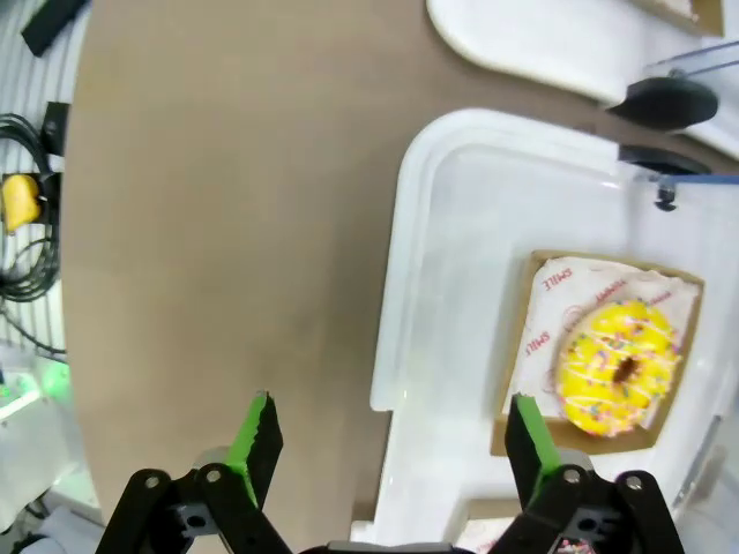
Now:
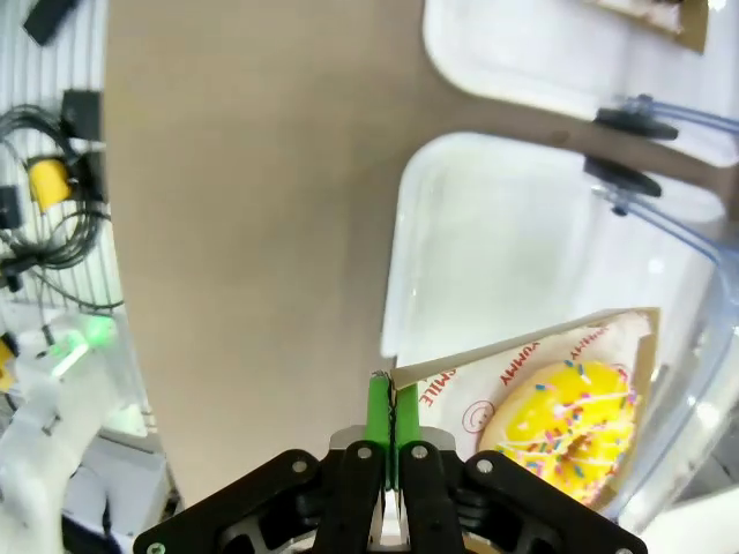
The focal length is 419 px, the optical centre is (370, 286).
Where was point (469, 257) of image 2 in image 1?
[487, 277]
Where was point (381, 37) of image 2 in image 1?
[380, 13]
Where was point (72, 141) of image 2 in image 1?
[48, 158]
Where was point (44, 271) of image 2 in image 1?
[3, 303]
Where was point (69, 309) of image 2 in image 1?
[26, 350]
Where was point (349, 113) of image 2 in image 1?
[340, 94]
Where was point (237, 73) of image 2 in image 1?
[217, 50]
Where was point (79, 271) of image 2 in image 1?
[39, 307]
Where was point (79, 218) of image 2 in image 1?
[44, 245]
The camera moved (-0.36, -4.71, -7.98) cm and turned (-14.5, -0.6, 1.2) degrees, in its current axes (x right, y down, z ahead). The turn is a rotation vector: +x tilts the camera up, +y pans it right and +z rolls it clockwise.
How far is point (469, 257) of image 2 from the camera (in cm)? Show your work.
Same point in image 1: (487, 277)
Lens distortion: small
With the camera's turn undone = (487, 277) rotated by (14.5, 0.6, -1.2) degrees = (495, 165)
Parallax in y = 165 - 257 = -92 px
Pixels from centre = 165 - 286 = -121 px
Depth = (focal length * move down - pixels from centre * move ahead) / parallax = (419 * (-4.71) - (-121) * (-7.98)) / (-92) = (-1973.49 - 965.58) / (-92) = -2939.07 / (-92) = 31.9 cm
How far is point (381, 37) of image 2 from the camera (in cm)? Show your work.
Same point in image 1: (380, 13)
Lens distortion: too large to triangulate
Estimated depth: about 24.9 cm
